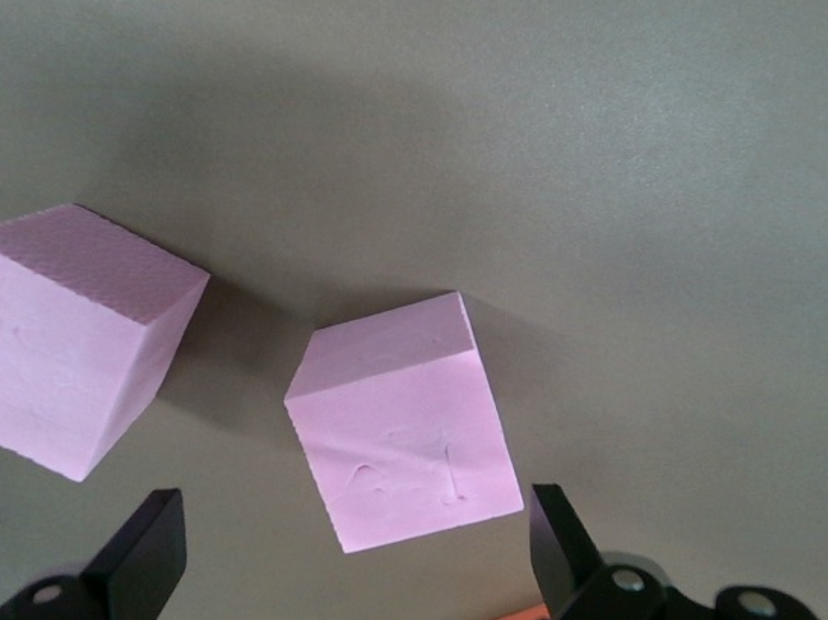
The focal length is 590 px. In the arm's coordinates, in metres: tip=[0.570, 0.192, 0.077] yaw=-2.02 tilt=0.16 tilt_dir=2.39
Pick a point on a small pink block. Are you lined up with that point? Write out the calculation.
Small pink block: at (402, 440)
Going straight down, the gripper lands at: (364, 451)
Gap right in the image ≈ 0.012 m
Gap up in the image ≈ 0.003 m
Image right, in the arm's axes = (cos(yaw), sin(yaw)) = (cos(-2.02), sin(-2.02)) = (-0.434, -0.901)
Image up, in the arm's axes = (-sin(yaw), cos(yaw)) = (0.901, -0.434)
Move = gap right · image right + gap up · image up = 0.012 · (-0.434, -0.901) + 0.003 · (0.901, -0.434) = (-0.003, -0.012) m
Target = tip + move = (0.570, 0.192) + (-0.003, -0.012) = (0.567, 0.180) m
Length of the move = √((-0.003)² + (-0.012)²) = 0.012 m
Lined up (within 0.02 m)? 0.012 < 0.02, so yes
